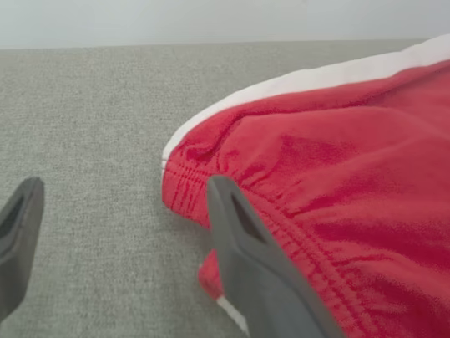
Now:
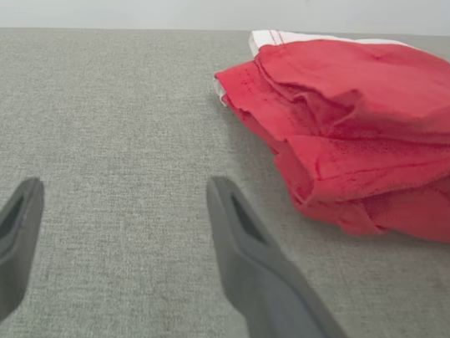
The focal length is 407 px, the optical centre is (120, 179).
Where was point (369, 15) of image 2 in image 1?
[374, 13]
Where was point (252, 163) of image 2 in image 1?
out of view
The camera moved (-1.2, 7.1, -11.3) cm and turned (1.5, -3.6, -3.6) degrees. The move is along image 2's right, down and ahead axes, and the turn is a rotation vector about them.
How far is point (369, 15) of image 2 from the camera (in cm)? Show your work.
In image 1: (374, 13)
Lens distortion: too large to triangulate
Depth by eye ≈ 58.5 cm
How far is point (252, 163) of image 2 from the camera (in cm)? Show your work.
In image 1: out of view, so can't triangulate
Depth by eye ≈ 24.0 cm
